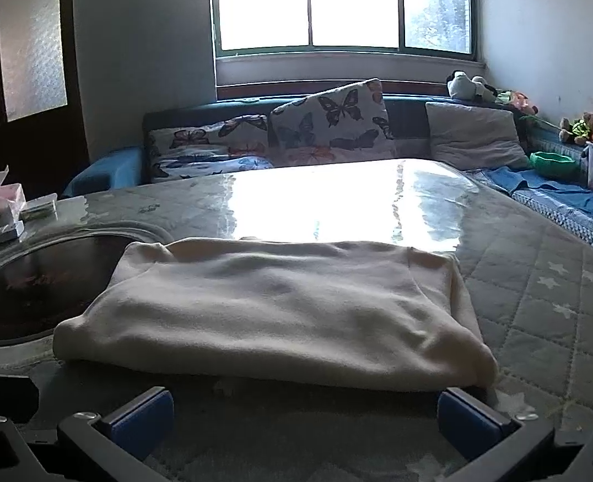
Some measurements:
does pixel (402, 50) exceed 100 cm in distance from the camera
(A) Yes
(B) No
A

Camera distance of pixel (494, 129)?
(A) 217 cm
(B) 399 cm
A

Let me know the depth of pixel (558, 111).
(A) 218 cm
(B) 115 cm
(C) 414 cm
A

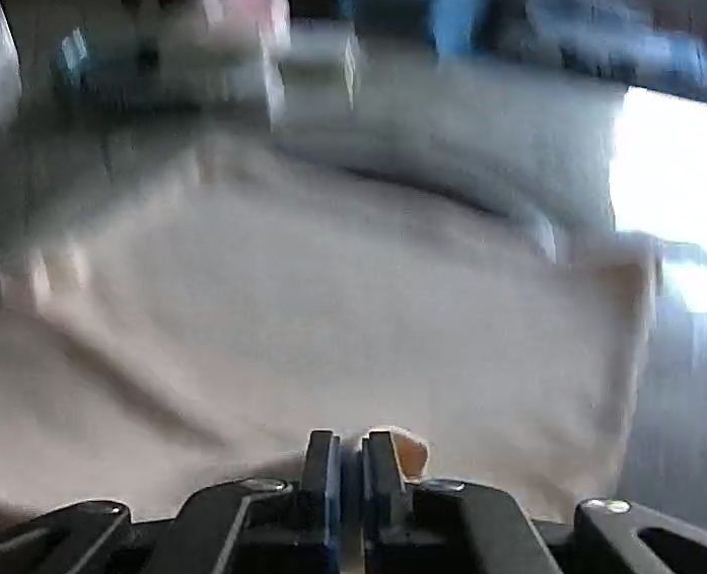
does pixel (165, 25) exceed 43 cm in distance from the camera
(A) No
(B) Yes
B

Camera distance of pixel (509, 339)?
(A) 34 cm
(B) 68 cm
A

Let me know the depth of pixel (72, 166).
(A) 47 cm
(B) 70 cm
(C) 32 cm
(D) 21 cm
A

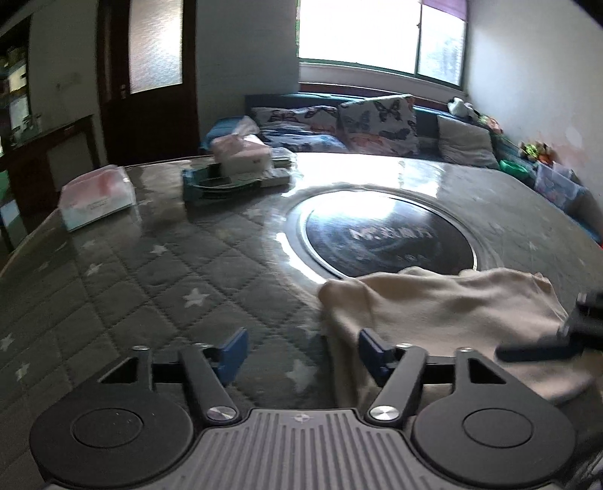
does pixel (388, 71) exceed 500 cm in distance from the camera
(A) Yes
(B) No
B

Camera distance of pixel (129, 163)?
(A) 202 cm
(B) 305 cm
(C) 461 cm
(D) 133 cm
A

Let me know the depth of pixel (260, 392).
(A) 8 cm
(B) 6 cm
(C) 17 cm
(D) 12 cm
C

